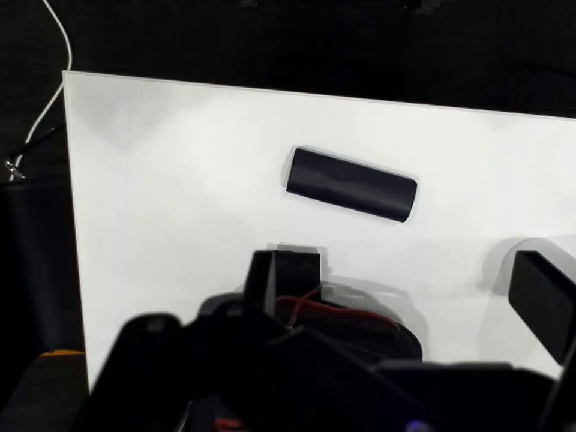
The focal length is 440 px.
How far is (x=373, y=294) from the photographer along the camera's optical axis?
660 millimetres

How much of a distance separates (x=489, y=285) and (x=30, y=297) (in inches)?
34.51

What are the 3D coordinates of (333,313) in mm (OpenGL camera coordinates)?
(61, -129, -579)

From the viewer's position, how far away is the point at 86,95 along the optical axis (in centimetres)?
57.3

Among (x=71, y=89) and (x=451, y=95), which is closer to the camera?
(x=71, y=89)

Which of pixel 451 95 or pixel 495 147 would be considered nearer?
pixel 495 147

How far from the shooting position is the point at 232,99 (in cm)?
56.8

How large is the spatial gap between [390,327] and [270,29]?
0.922 m

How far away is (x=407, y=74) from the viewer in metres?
1.229

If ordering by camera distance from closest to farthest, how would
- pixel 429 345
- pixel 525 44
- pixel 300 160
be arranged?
1. pixel 300 160
2. pixel 429 345
3. pixel 525 44

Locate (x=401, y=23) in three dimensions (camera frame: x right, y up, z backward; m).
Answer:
(0.308, 0.525, -1.187)

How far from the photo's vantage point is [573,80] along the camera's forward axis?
4.006ft

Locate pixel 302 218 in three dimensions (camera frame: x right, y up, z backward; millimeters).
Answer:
(20, -3, -621)

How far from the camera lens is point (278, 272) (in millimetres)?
606

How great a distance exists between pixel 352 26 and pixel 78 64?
76.2 centimetres

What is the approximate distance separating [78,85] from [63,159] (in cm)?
85.8

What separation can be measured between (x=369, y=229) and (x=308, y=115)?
183 mm

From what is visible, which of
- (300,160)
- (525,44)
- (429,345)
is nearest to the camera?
(300,160)

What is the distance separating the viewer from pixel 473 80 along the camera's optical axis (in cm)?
122.8

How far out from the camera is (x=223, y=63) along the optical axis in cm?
123.6

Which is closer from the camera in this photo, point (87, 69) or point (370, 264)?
point (370, 264)

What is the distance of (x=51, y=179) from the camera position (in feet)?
2.909

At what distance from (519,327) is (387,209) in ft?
1.015
